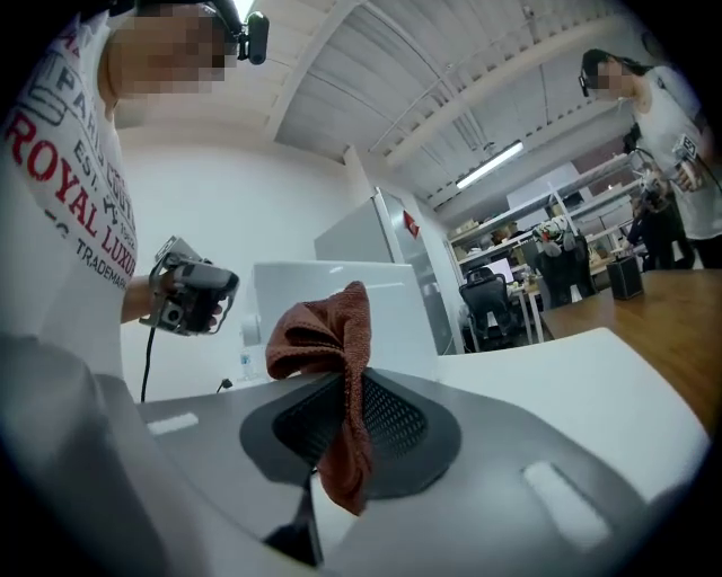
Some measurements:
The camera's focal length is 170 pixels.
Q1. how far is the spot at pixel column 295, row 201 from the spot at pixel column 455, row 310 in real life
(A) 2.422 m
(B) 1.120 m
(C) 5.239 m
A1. A

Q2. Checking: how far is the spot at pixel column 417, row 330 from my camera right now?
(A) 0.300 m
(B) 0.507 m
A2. A

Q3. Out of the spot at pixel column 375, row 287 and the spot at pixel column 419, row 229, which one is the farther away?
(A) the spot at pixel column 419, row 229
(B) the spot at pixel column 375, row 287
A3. A

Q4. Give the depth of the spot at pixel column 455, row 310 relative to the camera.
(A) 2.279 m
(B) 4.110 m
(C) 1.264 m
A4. A

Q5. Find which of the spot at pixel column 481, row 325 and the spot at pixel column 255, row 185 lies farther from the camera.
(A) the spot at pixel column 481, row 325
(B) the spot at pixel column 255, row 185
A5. A

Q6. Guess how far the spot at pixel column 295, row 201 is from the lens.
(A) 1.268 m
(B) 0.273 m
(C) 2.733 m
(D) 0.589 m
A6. A

